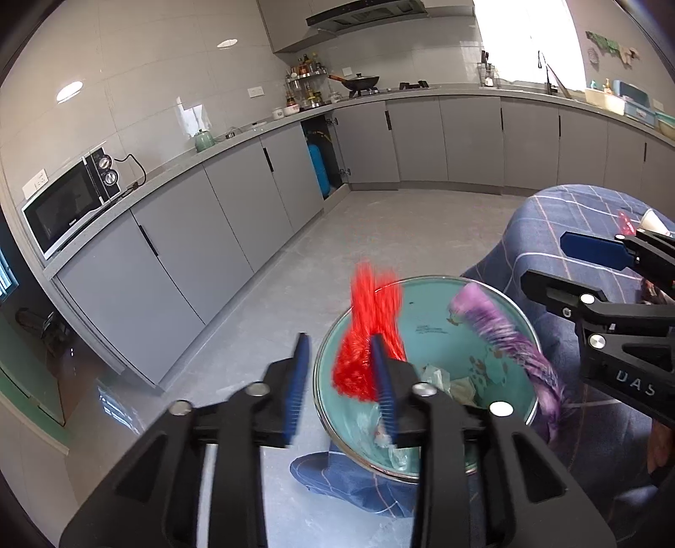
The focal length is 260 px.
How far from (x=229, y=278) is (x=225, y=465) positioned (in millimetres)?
1290

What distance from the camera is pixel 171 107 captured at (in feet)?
3.804

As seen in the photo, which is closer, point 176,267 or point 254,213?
point 176,267

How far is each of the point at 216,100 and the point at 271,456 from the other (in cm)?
213.2

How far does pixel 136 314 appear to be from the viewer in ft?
2.630

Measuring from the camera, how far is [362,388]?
125mm

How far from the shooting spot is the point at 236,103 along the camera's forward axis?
1.590 m

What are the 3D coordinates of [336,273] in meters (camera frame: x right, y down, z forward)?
(-0.007, -0.018, 1.353)

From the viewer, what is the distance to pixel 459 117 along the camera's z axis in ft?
4.471

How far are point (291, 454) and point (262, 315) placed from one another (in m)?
0.706

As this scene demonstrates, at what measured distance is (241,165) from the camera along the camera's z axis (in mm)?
1156

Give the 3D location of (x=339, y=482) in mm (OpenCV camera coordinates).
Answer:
(3, 338, 332)

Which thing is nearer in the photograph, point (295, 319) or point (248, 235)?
point (295, 319)

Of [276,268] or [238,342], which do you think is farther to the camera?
[276,268]

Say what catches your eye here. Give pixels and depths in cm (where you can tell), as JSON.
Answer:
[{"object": "purple wrapper", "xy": [506, 342], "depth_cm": 18.1}, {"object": "red mesh net", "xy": [371, 329]}]

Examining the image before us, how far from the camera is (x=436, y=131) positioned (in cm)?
151.2

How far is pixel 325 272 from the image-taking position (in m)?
1.382

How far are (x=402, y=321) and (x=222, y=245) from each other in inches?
41.97
